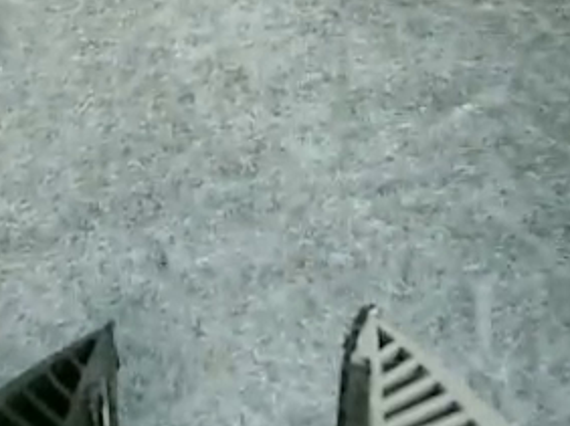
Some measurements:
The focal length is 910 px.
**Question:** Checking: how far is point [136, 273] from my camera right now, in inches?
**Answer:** About 7.7 in.

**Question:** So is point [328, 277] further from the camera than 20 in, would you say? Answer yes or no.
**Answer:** No.

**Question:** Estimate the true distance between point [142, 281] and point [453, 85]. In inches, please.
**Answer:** About 3.4 in.

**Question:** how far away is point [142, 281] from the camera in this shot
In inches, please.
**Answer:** About 7.7 in.

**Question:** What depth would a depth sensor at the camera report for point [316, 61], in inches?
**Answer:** About 8.8 in.

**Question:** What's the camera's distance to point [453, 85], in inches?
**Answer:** About 8.6 in.

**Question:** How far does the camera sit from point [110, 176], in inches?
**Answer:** About 8.2 in.

